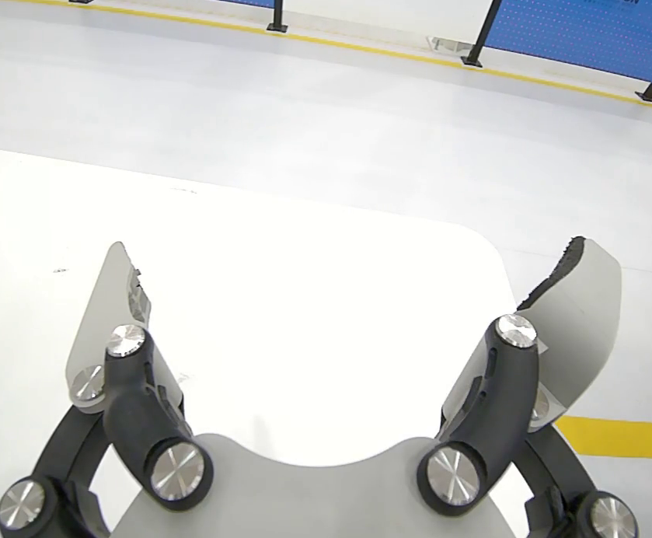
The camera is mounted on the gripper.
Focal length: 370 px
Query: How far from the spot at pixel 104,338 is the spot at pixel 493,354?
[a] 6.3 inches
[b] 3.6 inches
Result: b
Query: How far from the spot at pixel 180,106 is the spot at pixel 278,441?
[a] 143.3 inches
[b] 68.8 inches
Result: b
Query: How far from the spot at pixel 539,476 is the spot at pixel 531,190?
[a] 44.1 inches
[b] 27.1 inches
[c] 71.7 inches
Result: c
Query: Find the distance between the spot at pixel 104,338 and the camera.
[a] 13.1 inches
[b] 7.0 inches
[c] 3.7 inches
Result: c
